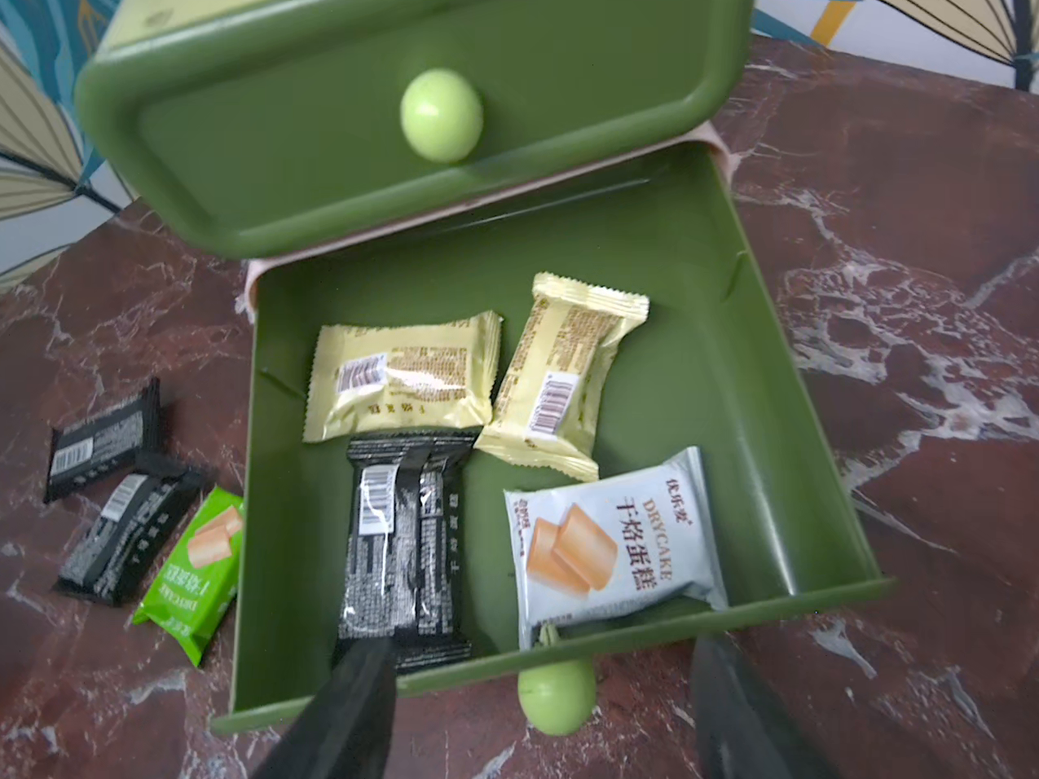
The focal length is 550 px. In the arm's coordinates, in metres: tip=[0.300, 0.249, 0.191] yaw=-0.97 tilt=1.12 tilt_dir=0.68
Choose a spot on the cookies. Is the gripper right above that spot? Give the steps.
Cookies: at (402, 380)
Where the gripper would land: (610, 746)
Gap right in the picture ~ -0.073 m
Gap up in the picture ~ 0.116 m
Picture right, in the arm's axes = (cos(yaw), sin(yaw)) = (cos(-0.97), sin(-0.97)) = (0.565, -0.825)
Picture up, in the arm's axes = (-sin(yaw), cos(yaw)) = (0.825, 0.565)
Move = gap right * picture right + gap up * picture up = -0.073 * (0.565, -0.825) + 0.116 * (0.825, 0.565) = (0.054, 0.126) m
Target = tip + move = (0.300, 0.249) + (0.054, 0.126) = (0.354, 0.375) m
Distance to move = sqrt(0.054**2 + 0.126**2) = 0.137 m
Lined up (within 0.02 m)? 0.137 >= 0.02, so no
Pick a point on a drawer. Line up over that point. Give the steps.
Drawer: at (742, 346)
Where the gripper would land: (610, 746)
Gap right in the picture ~ 0.070 m
Gap up in the picture ~ 0.125 m
Picture right, in the arm's axes = (cos(yaw), sin(yaw)) = (cos(-0.97), sin(-0.97)) = (0.565, -0.825)
Picture up, in the arm's axes = (-sin(yaw), cos(yaw)) = (0.825, 0.565)
Move = gap right * picture right + gap up * picture up = 0.070 * (0.565, -0.825) + 0.125 * (0.825, 0.565) = (0.143, 0.013) m
Target = tip + move = (0.300, 0.249) + (0.143, 0.013) = (0.443, 0.262) m
Distance to move = sqrt(0.143**2 + 0.013**2) = 0.144 m
Lined up before the move (within 0.02 m)? 0.144 >= 0.02, so no
